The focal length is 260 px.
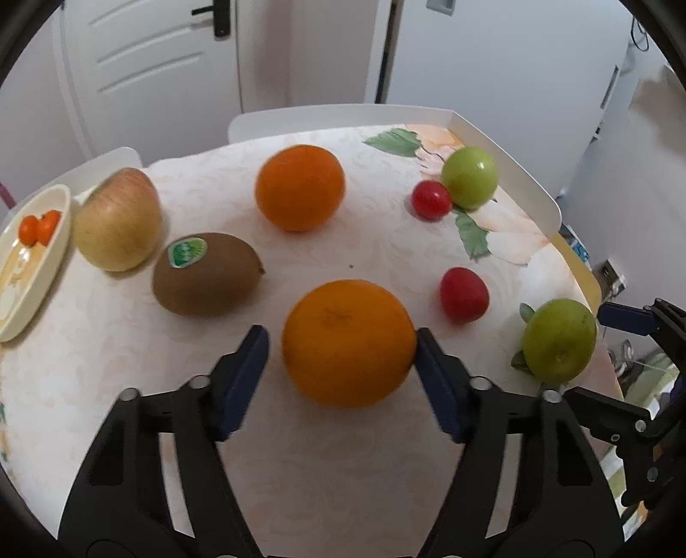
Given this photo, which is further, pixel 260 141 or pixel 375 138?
pixel 375 138

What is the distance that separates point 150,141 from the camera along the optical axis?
2.728ft

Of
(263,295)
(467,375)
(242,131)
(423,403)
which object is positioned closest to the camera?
(467,375)

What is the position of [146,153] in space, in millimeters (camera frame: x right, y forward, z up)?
(-876, 867, 488)

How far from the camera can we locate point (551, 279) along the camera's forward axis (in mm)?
172

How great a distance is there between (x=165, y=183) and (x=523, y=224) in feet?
1.112

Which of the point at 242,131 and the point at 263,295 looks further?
the point at 242,131

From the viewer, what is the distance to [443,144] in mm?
276

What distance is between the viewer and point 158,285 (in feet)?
0.368

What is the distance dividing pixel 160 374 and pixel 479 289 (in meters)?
0.184

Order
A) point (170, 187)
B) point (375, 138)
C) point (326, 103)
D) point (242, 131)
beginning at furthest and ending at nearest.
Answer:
point (326, 103) > point (375, 138) > point (242, 131) > point (170, 187)

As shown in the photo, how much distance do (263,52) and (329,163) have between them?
98.2 centimetres

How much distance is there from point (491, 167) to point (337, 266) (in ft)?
0.497

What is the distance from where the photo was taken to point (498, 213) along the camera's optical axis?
21.2 cm

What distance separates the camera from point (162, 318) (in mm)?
129

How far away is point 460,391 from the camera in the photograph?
0.227ft

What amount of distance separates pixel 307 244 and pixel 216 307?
0.240ft

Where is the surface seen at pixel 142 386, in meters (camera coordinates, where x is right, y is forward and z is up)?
(-0.111, 0.103, -0.069)

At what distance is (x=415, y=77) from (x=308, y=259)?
31.7 cm

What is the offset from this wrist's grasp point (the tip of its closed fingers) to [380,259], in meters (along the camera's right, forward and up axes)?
(0.025, 0.041, 0.037)

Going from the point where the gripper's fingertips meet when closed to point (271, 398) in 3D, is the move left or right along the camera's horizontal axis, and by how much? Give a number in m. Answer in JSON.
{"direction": "left", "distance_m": 0.034}

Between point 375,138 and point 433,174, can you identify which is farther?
point 375,138

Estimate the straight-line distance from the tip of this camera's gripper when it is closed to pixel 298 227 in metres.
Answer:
0.072

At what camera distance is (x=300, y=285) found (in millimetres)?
154

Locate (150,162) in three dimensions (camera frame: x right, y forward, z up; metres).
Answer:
(-0.876, 0.911, 0.458)

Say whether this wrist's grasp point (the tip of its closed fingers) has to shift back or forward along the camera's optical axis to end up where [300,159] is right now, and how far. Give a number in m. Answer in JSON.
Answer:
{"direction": "forward", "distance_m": 0.021}

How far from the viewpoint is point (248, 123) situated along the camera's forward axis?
22.4 centimetres
